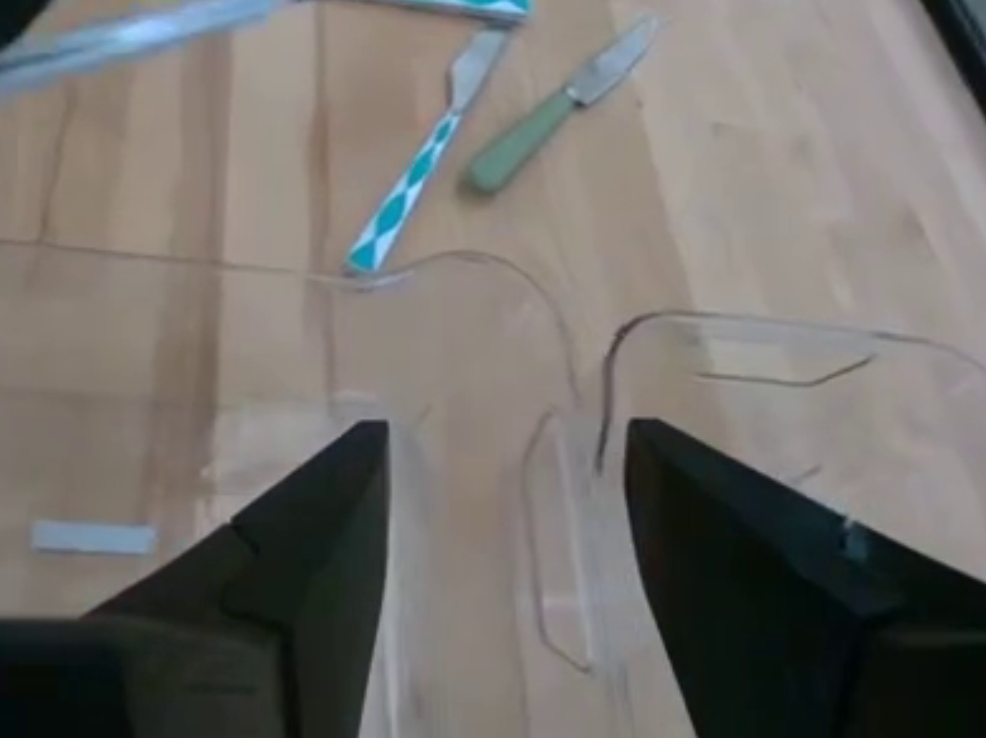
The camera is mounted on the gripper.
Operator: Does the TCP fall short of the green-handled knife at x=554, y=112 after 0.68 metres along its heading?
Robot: no
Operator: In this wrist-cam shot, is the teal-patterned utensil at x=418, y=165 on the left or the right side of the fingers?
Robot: left
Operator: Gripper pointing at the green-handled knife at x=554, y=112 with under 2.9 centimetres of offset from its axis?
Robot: no
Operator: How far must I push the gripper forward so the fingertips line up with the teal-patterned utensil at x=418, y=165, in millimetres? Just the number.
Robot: 305
